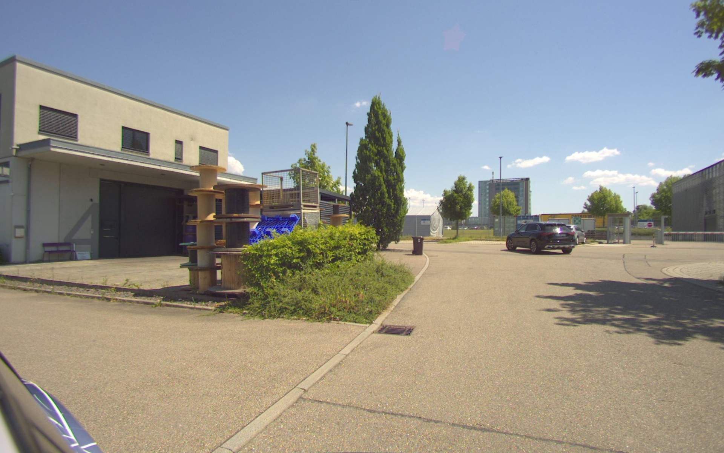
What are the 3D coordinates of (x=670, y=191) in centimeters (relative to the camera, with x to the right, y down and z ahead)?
(5692, -597, 6824)

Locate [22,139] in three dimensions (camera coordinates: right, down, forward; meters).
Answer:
(-15.16, -3.77, 17.05)

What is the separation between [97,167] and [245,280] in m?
16.9

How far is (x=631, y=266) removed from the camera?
1206cm

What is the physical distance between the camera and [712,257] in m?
14.9

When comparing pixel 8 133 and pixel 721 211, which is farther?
pixel 721 211

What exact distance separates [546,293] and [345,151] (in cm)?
1887

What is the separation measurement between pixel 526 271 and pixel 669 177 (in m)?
79.1

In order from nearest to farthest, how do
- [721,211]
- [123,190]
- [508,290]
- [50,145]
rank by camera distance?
[508,290] → [50,145] → [123,190] → [721,211]

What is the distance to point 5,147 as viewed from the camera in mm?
17071

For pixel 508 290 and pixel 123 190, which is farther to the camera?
pixel 123 190

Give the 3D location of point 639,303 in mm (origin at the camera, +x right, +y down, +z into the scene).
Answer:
(4958, 1335, 6584)

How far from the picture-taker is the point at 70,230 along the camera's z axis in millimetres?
18775

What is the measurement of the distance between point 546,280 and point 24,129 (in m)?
22.1

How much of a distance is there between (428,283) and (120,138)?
1982 centimetres

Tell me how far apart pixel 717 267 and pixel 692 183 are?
180 ft

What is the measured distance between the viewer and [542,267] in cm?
1205

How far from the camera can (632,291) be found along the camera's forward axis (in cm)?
768

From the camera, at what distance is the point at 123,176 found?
21122mm

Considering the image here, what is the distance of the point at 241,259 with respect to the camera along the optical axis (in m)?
7.24

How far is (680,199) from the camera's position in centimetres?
5707

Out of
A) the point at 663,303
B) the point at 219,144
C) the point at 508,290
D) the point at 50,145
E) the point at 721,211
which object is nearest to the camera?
the point at 663,303

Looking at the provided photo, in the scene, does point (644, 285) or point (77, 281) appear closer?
point (644, 285)
